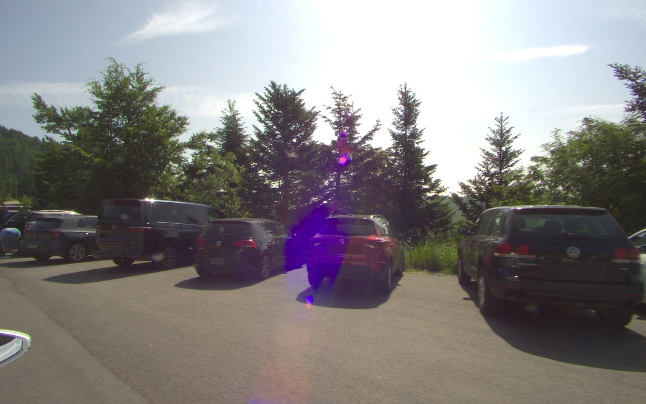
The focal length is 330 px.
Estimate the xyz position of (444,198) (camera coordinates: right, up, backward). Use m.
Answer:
(6.75, 0.53, -18.44)

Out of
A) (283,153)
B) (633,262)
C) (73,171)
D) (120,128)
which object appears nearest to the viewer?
(633,262)

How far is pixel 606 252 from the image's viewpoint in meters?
4.17

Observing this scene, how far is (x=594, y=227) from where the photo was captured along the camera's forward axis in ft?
16.3

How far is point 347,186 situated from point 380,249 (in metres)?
11.4

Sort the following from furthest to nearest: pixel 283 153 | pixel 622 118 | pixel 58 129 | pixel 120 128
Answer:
pixel 58 129, pixel 120 128, pixel 283 153, pixel 622 118

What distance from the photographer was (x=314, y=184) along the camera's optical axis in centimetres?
1461

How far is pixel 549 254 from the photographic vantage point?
4.38 m

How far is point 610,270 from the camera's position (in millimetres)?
4160

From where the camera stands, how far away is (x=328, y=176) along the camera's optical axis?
1617 cm

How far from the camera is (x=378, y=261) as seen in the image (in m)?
6.17

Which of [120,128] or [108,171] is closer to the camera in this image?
[108,171]

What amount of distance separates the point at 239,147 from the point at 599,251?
70.1ft

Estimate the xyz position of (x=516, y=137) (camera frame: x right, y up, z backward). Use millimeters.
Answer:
(10120, 3564, -17306)

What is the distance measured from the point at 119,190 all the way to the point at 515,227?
18338mm

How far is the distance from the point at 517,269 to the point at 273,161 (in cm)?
1220

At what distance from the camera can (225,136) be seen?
22.4m

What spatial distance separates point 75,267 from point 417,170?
1525 cm

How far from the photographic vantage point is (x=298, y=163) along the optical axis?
15785 millimetres

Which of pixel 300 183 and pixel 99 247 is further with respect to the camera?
pixel 300 183

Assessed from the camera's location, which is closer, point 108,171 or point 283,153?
point 283,153

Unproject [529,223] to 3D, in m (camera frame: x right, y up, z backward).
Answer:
(2.92, -0.20, -4.67)

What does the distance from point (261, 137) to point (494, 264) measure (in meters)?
12.6
